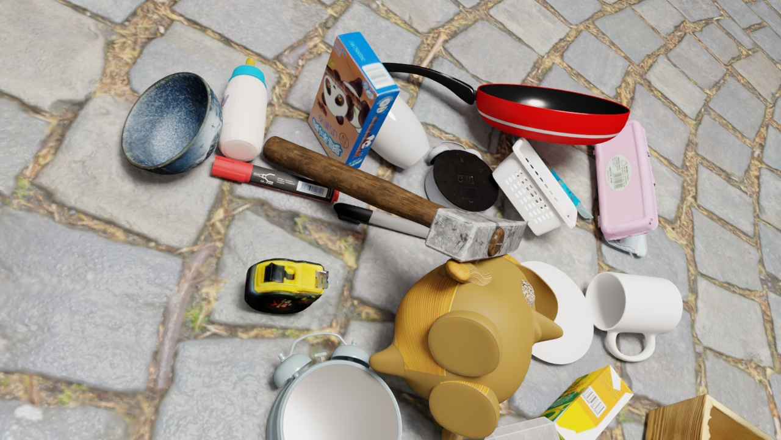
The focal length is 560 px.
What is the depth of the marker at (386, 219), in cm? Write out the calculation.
Opposite edges: (334, 210), (429, 231)
Actual size across the view ≈ 11.8 cm
Size in pixels = √((429 - 334)² + (231 - 210)²) = 97 px
Distance from the camera = focal length × actual size / size in pixels = 560 × 11.8 / 97 = 68.1 cm
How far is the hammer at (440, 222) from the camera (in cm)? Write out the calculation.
Opposite edges: (263, 155), (519, 244)
Actual size across the view ≈ 30.5 cm
Size in pixels = √((519 - 263)² + (244 - 155)²) = 271 px
Distance from the camera = focal length × actual size / size in pixels = 560 × 30.5 / 271 = 63.0 cm
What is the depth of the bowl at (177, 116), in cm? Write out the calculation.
Opposite edges: (172, 73), (172, 174)
Actual size across the view ≈ 10.8 cm
Size in pixels = 174 - 73 = 101 px
Distance from the camera = focal length × actual size / size in pixels = 560 × 10.8 / 101 = 59.9 cm
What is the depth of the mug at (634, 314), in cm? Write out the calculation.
Opposite edges: (587, 306), (683, 306)
Actual size across the view ≈ 12.3 cm
Size in pixels = 683 - 587 = 96 px
Distance from the camera = focal length × actual size / size in pixels = 560 × 12.3 / 96 = 71.8 cm
